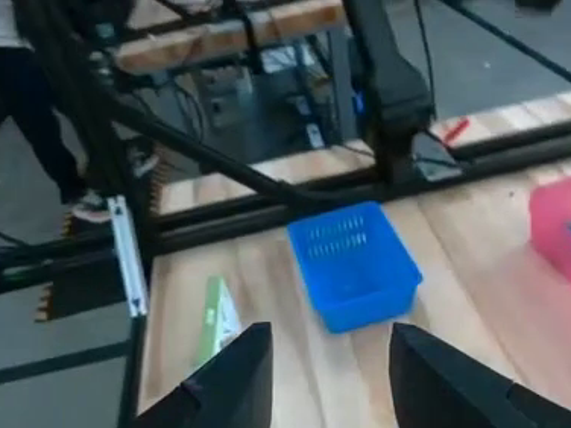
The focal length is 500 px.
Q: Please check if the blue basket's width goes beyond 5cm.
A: yes
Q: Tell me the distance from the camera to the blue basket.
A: 60.5cm
